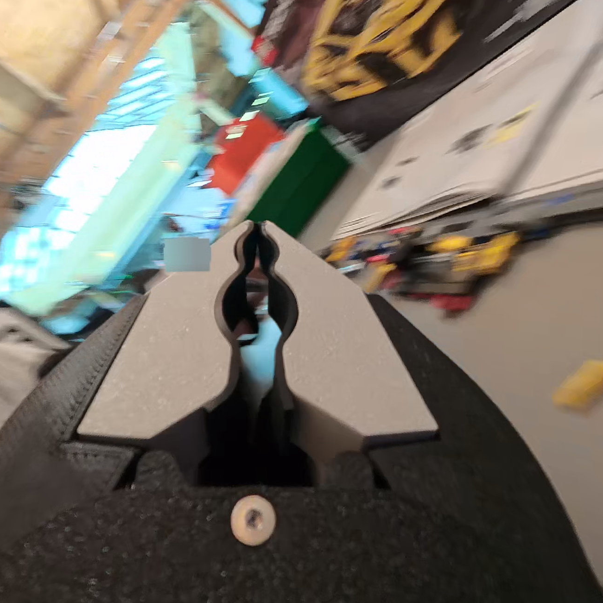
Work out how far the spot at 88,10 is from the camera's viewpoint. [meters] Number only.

3.831

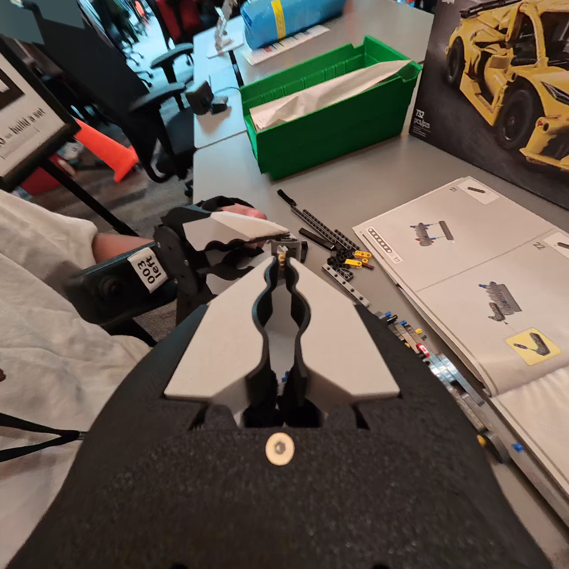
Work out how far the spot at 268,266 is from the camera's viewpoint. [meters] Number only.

0.121

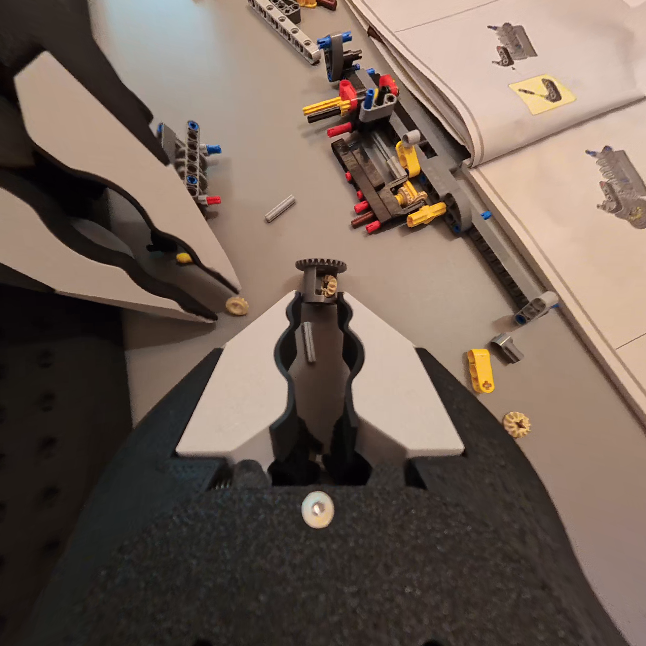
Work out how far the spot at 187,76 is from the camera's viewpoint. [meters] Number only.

0.206

